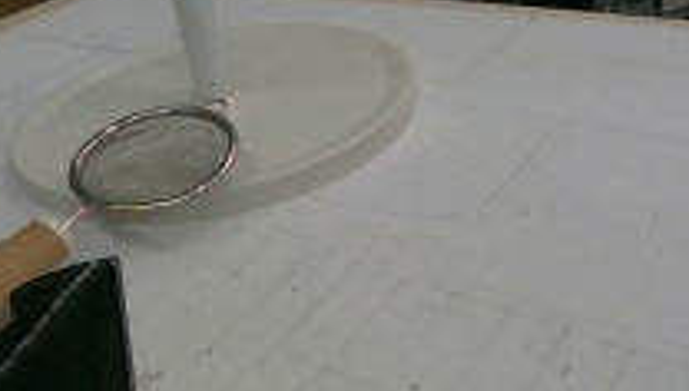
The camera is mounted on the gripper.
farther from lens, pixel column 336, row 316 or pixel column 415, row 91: Pixel column 415, row 91.
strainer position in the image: column 154, row 157
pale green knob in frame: N.
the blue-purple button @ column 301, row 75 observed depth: Not found.
